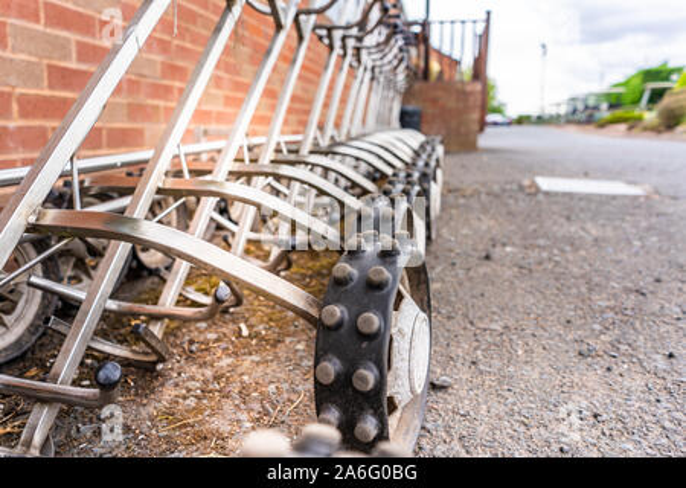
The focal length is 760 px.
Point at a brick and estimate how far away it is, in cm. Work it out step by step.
Pixel: (40, 43)
Edges: (9, 34), (70, 52)
Apparent size = sqrt((70 - 9)^2 + (52 - 34)^2) = 64 px
True size: about 19.0 cm
Distance from the camera = focal length * true size / apparent size = 760 * 19.0 / 64 = 225.6 cm
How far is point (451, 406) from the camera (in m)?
2.083
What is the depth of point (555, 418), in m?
2.051
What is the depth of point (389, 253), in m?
1.849
